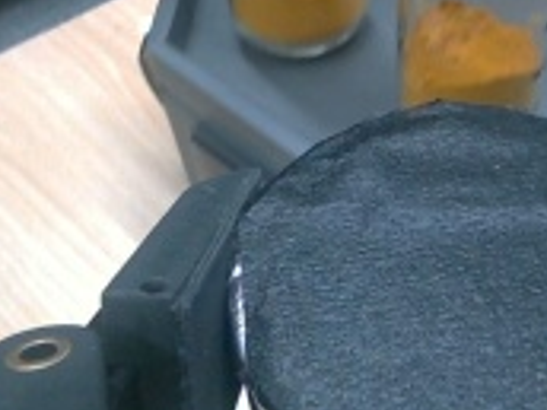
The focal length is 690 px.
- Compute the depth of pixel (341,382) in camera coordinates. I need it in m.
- Maybe 0.069 m.
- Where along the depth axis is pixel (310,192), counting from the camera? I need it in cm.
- 8.7 cm or so.
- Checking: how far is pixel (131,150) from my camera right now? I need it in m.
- It's 0.507 m away.
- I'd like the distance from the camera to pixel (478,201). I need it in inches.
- The camera is 3.2 in from pixel (478,201).
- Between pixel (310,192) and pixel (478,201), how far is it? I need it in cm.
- Estimated: 2.1 cm.
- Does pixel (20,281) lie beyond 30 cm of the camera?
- yes
